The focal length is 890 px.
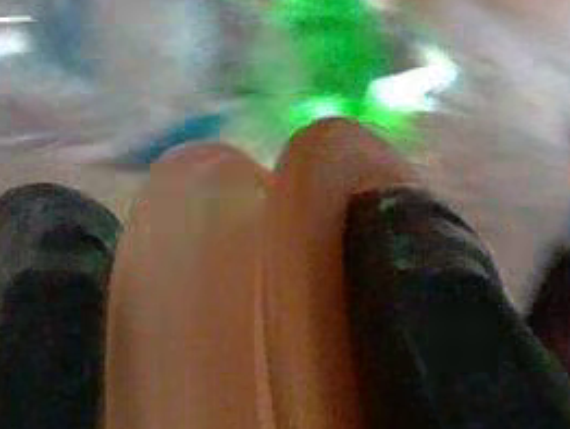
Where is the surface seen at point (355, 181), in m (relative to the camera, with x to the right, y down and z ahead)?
(0.007, -0.003, 0.094)

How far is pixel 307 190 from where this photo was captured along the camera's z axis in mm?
89

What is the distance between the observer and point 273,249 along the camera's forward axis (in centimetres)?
8.2

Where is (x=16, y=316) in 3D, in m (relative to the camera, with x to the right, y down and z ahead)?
(-0.021, 0.008, 0.069)

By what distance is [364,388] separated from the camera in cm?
7.3

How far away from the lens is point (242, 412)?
0.073 metres

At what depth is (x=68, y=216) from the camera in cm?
8.4

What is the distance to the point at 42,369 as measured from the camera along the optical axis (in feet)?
0.215

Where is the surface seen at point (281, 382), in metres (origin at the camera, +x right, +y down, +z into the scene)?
(0.000, 0.014, 0.072)

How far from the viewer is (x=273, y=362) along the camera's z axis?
74 mm

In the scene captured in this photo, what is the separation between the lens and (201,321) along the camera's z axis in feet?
0.256

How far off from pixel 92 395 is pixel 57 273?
12 millimetres

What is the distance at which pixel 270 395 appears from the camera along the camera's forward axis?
73 mm
